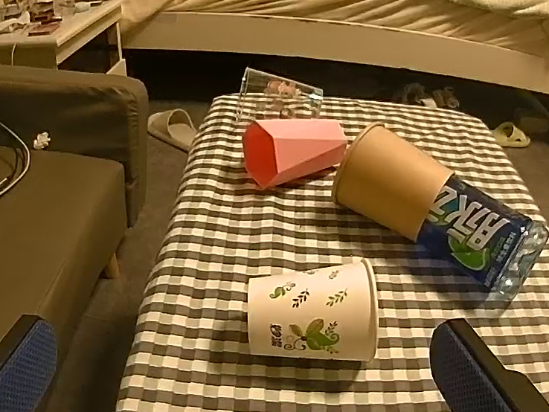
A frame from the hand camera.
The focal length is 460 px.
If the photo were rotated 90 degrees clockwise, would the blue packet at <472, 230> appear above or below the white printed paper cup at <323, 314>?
below

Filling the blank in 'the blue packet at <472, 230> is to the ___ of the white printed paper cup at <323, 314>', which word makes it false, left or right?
left

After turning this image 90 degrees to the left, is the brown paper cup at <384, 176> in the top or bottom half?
top

